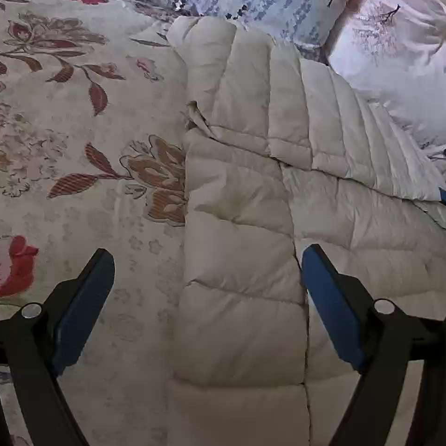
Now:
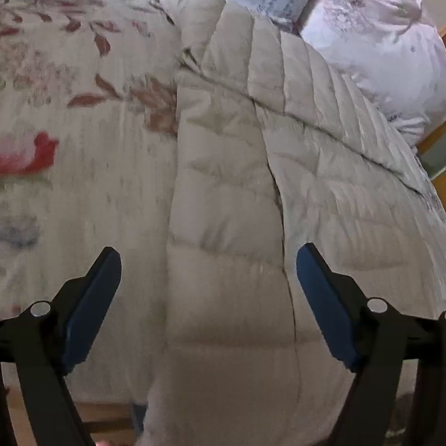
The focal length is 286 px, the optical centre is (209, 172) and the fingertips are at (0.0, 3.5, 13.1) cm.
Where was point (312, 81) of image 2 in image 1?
[341, 119]
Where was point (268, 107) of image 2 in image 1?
[294, 166]
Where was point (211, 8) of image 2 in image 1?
[220, 41]
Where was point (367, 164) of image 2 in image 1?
[401, 212]
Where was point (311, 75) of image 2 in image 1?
[339, 111]
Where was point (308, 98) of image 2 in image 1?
[337, 143]
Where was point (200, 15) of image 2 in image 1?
[207, 53]
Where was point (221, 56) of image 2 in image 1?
[234, 105]
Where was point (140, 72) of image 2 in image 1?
[142, 134]
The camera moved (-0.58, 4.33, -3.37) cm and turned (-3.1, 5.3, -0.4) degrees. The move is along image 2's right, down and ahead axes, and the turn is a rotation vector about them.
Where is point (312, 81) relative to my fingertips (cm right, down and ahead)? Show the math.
In image 1: (341, 119)
Lens distortion: too large to triangulate
Estimated depth ≈ 30.4 cm
Right of the camera ≈ 11.9 cm
Down from the camera ≈ -10.5 cm
From the fingertips = (right, down, depth) - fingertips = (11.9, -10.5, 30.4) - (0.0, 3.5, 13.1) = (11.9, -14.0, 17.3) cm
Is that point where the fingertips would close? no
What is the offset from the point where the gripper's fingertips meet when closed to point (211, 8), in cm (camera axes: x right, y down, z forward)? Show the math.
In image 1: (220, 41)
Lens distortion: too large to triangulate
Estimated depth ≈ 27.9 cm
Right of the camera ≈ 0.2 cm
Down from the camera ≈ -18.1 cm
From the fingertips = (right, down, depth) - fingertips = (0.2, -18.1, 27.9) - (0.0, 3.5, 13.1) = (0.2, -21.6, 14.8) cm
Is that point where the fingertips would close? no
